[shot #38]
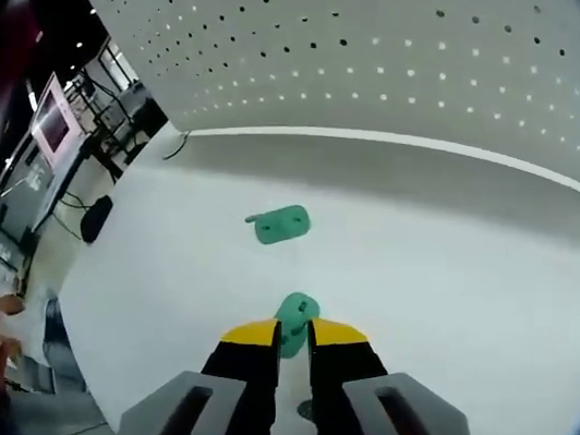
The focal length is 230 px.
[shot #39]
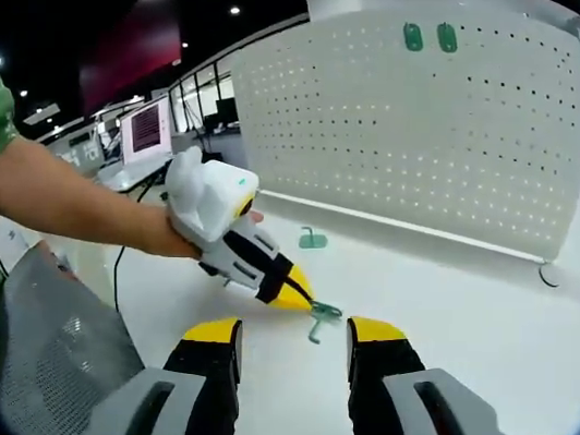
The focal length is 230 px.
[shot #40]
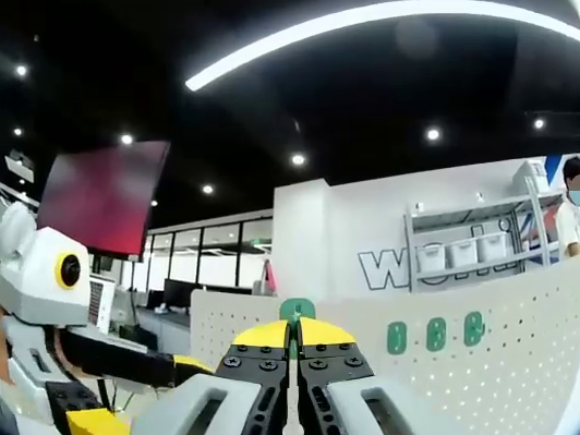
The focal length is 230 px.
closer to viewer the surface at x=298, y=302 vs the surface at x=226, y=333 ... surface at x=298, y=302
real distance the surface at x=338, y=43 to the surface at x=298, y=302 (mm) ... 2199
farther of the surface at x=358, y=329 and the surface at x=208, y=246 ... surface at x=208, y=246
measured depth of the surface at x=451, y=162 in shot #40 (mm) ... 2426
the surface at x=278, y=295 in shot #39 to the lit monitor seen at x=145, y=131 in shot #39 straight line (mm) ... 858
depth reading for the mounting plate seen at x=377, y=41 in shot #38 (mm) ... 123
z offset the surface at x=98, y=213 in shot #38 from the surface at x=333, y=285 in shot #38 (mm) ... 166
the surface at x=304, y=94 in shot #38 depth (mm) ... 199
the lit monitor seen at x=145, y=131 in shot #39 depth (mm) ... 730
